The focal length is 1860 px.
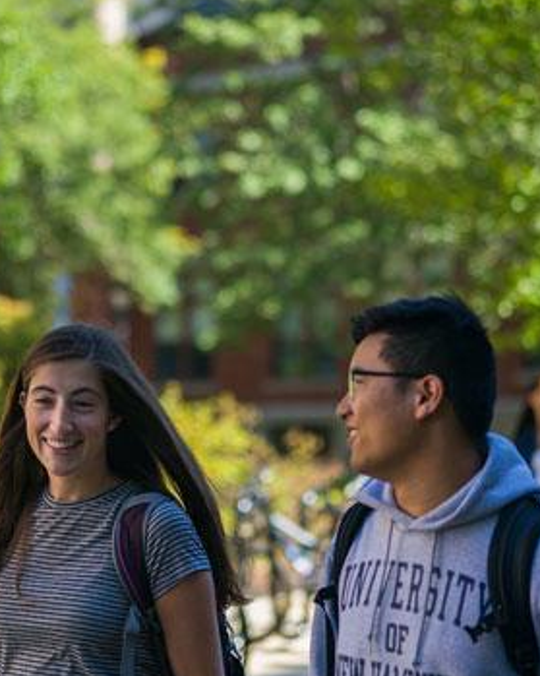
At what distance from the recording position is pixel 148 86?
38530mm

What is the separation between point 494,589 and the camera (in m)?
2.91

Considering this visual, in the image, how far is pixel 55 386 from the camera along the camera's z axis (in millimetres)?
3733

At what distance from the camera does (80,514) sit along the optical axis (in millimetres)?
3686

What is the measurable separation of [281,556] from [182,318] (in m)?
37.1

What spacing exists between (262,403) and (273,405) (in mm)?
465

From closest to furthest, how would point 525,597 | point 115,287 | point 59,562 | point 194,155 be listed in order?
1. point 525,597
2. point 59,562
3. point 194,155
4. point 115,287

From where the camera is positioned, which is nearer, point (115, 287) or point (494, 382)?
point (494, 382)

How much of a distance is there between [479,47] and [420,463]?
59.6ft

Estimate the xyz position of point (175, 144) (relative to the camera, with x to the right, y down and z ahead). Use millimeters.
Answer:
(-1977, -4029, 38881)

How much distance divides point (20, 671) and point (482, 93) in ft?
61.9

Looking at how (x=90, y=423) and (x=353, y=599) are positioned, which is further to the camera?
(x=90, y=423)

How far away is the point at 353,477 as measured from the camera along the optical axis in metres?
19.0

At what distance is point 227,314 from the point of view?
38.9 metres

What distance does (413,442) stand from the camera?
3052mm

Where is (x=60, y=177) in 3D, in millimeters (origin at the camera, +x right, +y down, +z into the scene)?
(-4178, -3210, 37211)

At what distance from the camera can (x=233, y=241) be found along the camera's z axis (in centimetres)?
3976

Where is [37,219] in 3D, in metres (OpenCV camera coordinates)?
(-4.72, -2.40, 37.76)

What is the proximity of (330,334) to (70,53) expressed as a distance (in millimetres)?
8545

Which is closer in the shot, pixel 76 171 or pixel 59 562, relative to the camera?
pixel 59 562

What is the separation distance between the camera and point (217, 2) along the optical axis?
41851 millimetres

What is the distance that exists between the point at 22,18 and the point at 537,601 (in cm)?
2596

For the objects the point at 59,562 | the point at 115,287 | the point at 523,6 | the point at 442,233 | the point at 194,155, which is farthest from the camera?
the point at 115,287
